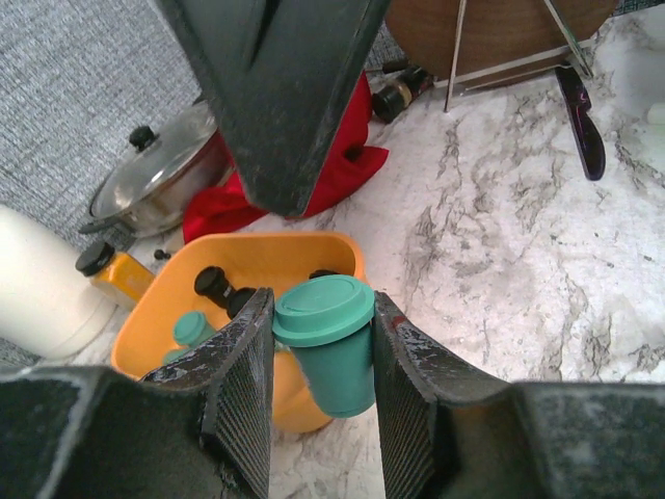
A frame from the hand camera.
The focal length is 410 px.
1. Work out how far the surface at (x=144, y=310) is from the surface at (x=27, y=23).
51 centimetres
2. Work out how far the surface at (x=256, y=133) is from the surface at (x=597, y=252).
30 centimetres
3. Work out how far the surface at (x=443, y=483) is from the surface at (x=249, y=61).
9 centimetres
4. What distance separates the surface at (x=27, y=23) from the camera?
59 centimetres
